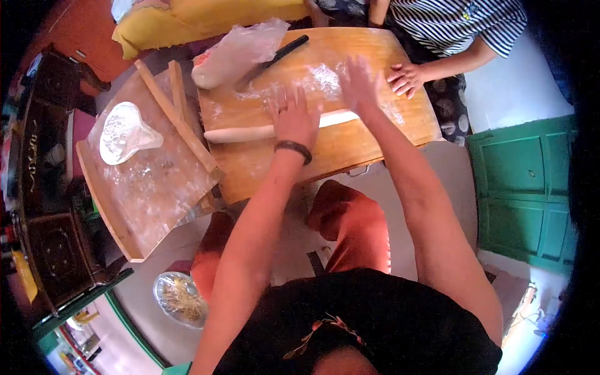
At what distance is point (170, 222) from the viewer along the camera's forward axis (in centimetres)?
33.4

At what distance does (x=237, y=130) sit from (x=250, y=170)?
0.313ft

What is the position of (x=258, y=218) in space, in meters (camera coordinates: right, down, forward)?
(-0.045, 0.046, 0.282)

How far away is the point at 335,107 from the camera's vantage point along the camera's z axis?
0.45 metres

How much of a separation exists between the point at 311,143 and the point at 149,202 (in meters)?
0.36

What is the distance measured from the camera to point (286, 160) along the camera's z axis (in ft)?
1.12

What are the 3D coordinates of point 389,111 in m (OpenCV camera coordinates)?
(0.282, -0.213, 0.464)

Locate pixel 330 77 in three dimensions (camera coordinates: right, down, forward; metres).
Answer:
(0.111, -0.293, 0.449)

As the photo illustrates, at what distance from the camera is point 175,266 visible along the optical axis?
2.062 ft

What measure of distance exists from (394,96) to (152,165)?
2.133 feet

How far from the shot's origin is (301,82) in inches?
17.46

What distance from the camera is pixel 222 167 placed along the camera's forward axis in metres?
0.43

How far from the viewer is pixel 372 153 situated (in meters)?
0.49

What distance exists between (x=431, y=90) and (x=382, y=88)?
0.23 metres

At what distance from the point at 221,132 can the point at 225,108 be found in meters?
0.07

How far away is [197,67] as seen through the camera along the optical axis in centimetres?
37.9

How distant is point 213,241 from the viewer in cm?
43.7
